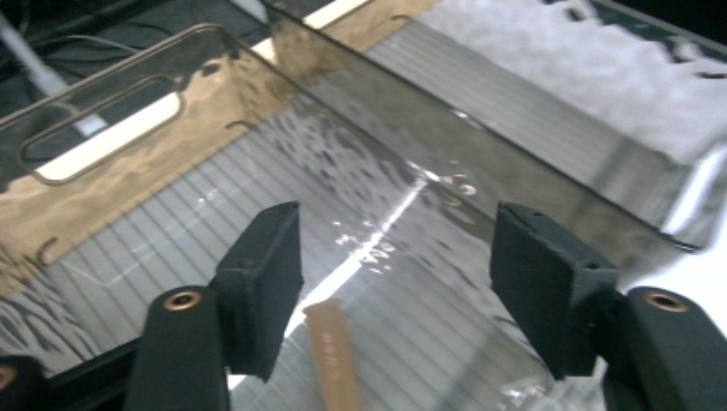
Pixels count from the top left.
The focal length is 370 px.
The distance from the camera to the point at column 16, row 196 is 18.7 centimeters.
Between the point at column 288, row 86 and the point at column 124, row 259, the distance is 13.8 centimeters.
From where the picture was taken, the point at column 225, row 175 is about 24.5 centimeters away.
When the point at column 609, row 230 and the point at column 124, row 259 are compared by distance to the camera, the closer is the point at column 609, row 230.
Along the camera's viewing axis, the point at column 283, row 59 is 25.4 centimeters out.
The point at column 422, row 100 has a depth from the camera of 18.6 centimeters.
